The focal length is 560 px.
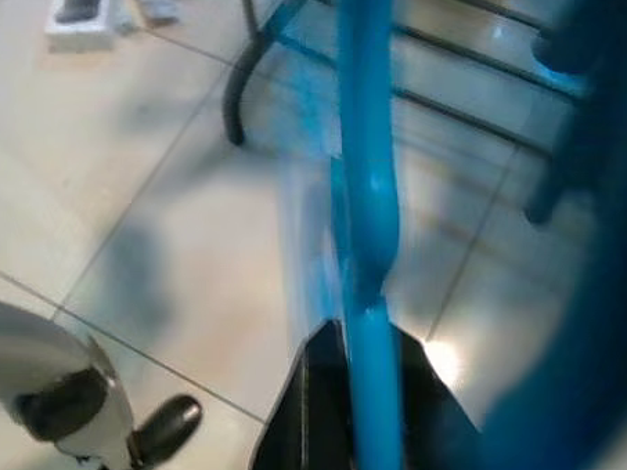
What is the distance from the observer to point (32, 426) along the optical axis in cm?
46.3

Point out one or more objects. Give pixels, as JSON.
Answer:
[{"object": "hanger", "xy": [367, 216]}]

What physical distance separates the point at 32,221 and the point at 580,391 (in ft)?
3.52

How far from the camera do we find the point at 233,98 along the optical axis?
0.98 meters

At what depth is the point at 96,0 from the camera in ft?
3.77

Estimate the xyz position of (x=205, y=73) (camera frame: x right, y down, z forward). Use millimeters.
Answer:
(-212, -315, 1118)

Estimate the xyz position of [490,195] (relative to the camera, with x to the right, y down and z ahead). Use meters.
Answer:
(0.297, -0.066, 0.953)

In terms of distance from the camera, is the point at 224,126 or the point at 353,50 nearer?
the point at 353,50

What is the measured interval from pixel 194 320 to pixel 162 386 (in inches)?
4.52

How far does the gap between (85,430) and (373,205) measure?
52.4cm

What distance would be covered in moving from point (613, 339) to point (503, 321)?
0.83m

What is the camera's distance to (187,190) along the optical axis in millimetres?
1008

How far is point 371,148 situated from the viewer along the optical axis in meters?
0.07

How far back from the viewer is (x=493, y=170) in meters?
0.97

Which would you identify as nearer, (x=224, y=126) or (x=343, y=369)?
(x=343, y=369)

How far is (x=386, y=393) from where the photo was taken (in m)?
0.07

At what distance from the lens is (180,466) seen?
81.7cm
